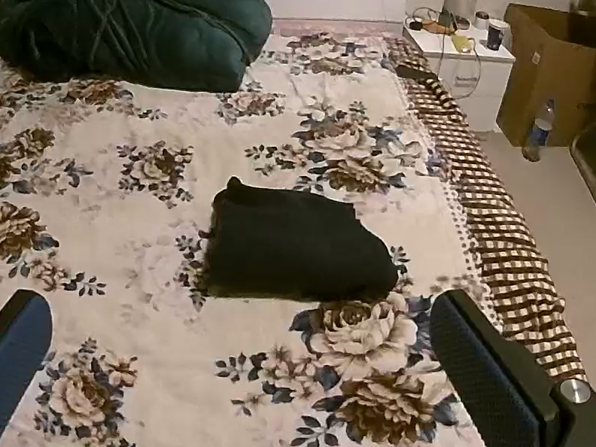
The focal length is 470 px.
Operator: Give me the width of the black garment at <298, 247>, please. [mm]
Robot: 353
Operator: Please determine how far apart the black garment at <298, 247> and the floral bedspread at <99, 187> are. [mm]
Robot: 461
